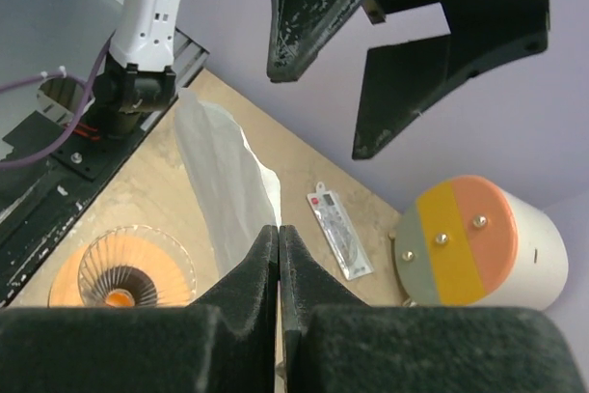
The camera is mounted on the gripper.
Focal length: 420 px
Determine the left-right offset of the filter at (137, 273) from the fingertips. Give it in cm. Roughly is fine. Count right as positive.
-14
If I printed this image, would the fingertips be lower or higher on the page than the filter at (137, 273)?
higher
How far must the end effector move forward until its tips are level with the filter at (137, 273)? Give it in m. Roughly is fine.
0.10
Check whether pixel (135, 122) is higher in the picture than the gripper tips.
yes
